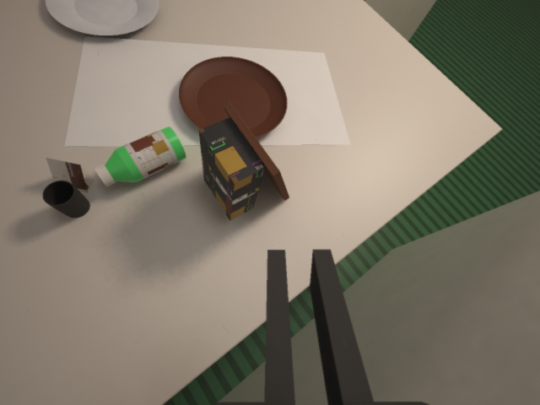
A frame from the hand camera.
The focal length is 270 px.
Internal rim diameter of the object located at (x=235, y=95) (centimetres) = 19.4
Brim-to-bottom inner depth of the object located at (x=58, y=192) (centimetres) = 4.6
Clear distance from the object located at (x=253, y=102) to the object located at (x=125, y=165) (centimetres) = 4.4
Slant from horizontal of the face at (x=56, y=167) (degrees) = 64
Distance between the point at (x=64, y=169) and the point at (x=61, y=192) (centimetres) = 3.3
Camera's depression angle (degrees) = 65
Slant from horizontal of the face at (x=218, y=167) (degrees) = 89
